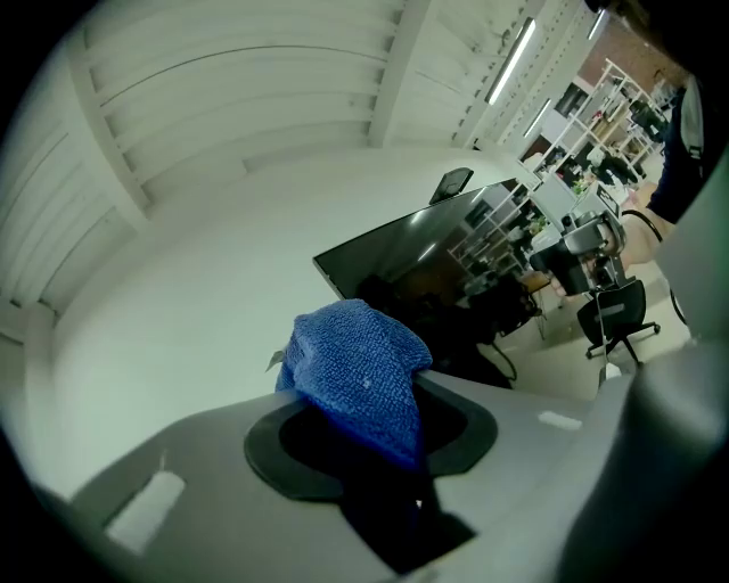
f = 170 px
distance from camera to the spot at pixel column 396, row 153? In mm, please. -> 1244
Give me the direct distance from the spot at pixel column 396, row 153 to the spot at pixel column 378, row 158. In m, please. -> 0.266
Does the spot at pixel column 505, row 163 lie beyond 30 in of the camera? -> Yep
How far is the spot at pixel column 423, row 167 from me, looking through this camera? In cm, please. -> 123.1
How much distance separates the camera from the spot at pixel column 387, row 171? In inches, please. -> 42.7
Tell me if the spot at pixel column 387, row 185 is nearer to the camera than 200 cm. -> Yep
